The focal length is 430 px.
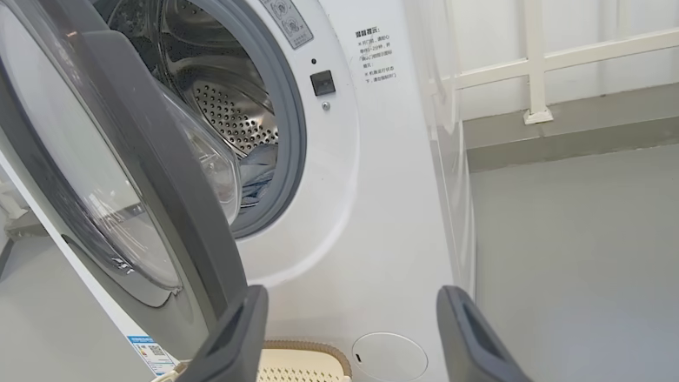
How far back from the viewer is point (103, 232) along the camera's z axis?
21.74 inches

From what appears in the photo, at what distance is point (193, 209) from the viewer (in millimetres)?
249

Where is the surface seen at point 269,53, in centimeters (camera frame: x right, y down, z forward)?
(-6.8, -13.2, 42.7)

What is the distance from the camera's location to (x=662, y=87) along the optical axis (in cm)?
116.0

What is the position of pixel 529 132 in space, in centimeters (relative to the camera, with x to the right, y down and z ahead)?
(49.8, -15.1, 113.7)

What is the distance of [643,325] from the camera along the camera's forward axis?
1.950 ft

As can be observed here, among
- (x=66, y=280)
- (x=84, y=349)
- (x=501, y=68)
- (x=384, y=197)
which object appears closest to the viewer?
(x=384, y=197)

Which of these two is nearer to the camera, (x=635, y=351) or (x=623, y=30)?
(x=635, y=351)

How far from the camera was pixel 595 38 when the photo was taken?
3.585ft

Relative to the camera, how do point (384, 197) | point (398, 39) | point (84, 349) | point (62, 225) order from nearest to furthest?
1. point (398, 39)
2. point (384, 197)
3. point (62, 225)
4. point (84, 349)

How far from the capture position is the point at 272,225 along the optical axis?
0.538 m

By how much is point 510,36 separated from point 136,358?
1.173m

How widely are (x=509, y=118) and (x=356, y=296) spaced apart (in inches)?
35.37

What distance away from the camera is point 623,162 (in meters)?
1.044

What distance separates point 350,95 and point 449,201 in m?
0.164

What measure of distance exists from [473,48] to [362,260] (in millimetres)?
865

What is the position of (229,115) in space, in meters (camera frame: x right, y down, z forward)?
(-0.216, -0.145, 0.844)

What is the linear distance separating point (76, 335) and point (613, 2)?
5.055ft

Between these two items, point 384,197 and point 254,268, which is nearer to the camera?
point 384,197

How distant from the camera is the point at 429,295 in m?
0.501

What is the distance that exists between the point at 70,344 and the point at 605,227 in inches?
48.00

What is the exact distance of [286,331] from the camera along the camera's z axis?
23.47 inches

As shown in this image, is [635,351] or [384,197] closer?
[384,197]
